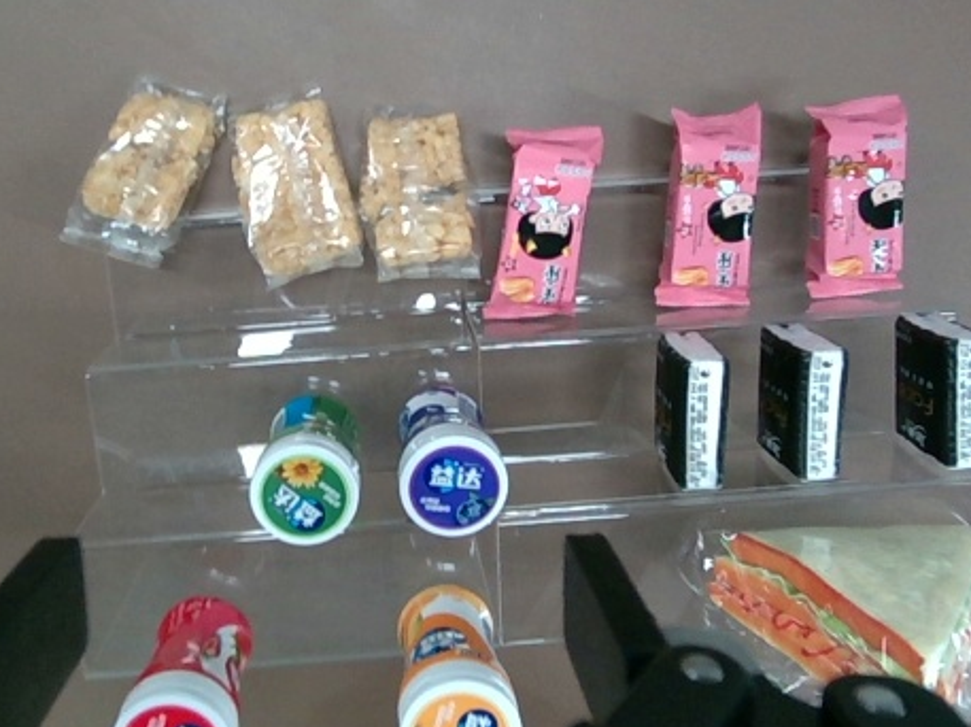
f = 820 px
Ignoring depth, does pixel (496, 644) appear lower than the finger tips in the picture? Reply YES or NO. YES
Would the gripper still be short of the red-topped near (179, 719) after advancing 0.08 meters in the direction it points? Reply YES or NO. YES
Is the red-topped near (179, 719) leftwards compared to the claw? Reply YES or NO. YES
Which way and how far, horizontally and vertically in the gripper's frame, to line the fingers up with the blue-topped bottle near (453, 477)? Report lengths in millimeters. 44 millimeters to the right, 86 millimeters down
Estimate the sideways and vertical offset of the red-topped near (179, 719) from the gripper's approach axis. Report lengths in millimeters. 81 millimeters to the left, 173 millimeters down
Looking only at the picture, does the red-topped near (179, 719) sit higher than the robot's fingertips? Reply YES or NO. NO
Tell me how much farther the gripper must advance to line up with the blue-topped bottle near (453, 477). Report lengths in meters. 0.247 meters
